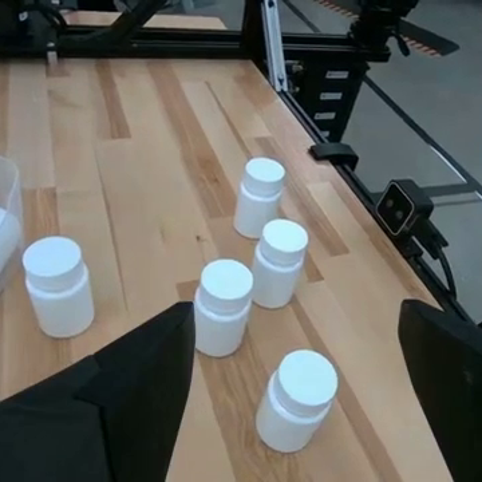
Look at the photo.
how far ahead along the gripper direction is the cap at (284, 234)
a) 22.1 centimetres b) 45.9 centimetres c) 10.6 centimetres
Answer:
a
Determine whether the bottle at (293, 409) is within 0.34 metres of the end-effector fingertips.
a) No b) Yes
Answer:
b
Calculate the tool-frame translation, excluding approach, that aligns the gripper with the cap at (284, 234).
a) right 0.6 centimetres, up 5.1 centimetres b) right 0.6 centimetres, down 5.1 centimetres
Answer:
b
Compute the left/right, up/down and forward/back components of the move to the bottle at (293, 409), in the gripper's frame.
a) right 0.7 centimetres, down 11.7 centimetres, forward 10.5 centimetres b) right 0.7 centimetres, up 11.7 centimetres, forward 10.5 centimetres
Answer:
a
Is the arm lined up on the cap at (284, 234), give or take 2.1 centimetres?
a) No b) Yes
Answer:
a
